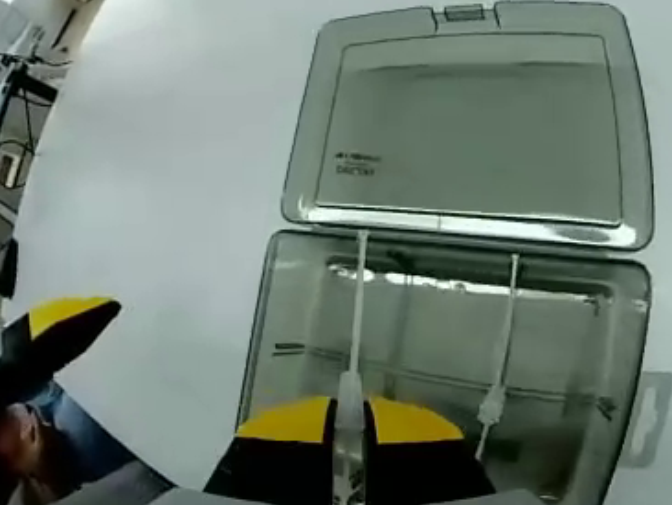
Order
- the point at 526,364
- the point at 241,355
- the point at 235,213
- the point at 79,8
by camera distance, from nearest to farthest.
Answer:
the point at 526,364
the point at 241,355
the point at 235,213
the point at 79,8

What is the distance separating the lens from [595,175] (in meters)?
0.131

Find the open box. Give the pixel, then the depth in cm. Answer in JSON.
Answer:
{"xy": [452, 333], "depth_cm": 17.9}

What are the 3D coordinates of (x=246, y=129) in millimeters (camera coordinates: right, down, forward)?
(-66, -90, 271)

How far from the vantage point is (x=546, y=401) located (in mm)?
152

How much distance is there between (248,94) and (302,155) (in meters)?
0.127

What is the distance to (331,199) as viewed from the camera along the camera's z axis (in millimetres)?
185

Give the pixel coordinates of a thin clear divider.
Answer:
[351,333]

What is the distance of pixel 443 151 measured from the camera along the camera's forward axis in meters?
0.166

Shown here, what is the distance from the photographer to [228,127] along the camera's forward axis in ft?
0.920

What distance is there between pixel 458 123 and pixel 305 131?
2.99 inches

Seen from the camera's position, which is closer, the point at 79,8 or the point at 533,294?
the point at 533,294

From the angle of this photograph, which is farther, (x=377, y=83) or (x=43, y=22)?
(x=43, y=22)

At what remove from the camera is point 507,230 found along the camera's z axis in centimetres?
14.5

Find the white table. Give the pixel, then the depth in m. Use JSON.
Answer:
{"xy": [179, 56], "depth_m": 0.347}

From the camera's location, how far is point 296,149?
18.9 centimetres

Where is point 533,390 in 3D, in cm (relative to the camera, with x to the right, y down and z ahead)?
(9.1, 6.5, 15.6)

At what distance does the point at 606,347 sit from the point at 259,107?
0.268 meters

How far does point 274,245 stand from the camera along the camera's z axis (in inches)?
7.08

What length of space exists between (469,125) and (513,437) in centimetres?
14.8
